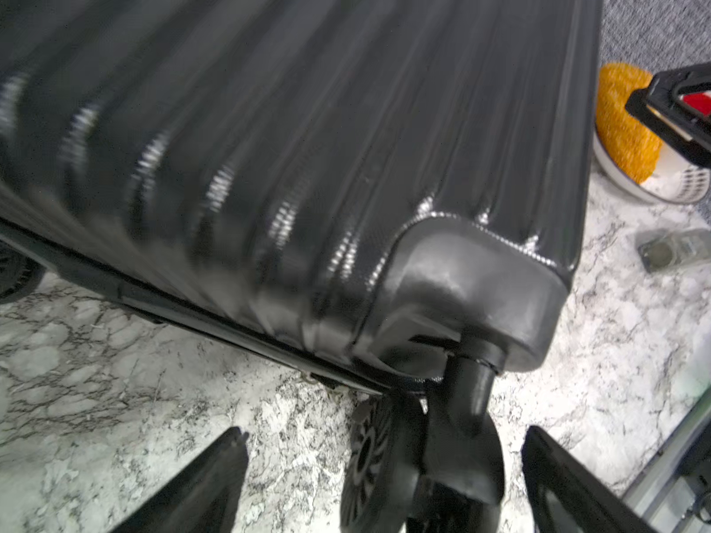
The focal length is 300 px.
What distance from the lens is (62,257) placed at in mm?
138

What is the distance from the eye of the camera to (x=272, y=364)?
0.274 m

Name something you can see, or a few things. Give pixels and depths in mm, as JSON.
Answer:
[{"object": "spinner wheel", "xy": [377, 465], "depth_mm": 94}]

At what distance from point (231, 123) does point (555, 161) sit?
0.112m

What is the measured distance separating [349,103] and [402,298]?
0.210 feet

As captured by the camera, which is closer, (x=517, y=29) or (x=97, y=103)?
(x=97, y=103)

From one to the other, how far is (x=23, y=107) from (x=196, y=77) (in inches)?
1.73

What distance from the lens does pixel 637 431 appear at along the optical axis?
0.303 meters

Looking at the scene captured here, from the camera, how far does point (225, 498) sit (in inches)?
3.35

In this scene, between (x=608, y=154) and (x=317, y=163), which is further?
(x=608, y=154)

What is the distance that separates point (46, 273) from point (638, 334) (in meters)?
0.623

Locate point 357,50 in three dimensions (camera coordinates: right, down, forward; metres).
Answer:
(0.001, -0.073, 0.110)

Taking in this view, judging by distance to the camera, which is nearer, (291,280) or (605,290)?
(291,280)

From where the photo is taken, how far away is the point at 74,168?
0.091 meters

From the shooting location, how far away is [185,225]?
9.2cm

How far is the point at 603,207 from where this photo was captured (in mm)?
402

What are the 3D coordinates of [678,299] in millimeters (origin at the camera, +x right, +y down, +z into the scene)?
(440, 42, 372)

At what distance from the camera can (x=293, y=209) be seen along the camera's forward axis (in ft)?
0.292
